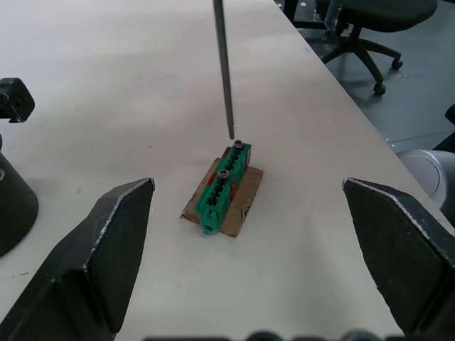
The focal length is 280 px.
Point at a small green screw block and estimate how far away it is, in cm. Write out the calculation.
Position in the image: (218, 193)
Opposite edges: (208, 180), (235, 192)
Size in the image = sqrt((235 - 208)**2 + (192 - 180)**2) = 30 px
True size ~ 1.4 cm
Distance = focal length * true size / size in the image = 280 * 1.4 / 30 = 13.1 cm
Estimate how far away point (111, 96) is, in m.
0.198
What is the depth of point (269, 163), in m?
0.155
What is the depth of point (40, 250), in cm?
12.1
